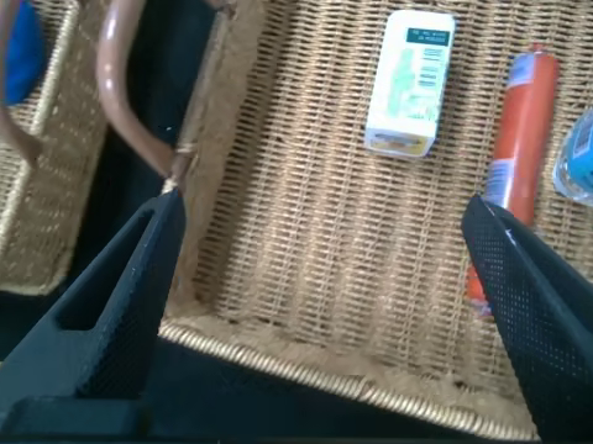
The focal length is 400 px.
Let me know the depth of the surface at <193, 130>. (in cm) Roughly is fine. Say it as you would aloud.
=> twenty-three centimetres
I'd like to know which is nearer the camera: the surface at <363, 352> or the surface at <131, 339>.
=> the surface at <131, 339>
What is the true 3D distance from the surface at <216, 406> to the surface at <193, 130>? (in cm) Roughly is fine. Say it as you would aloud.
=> nineteen centimetres
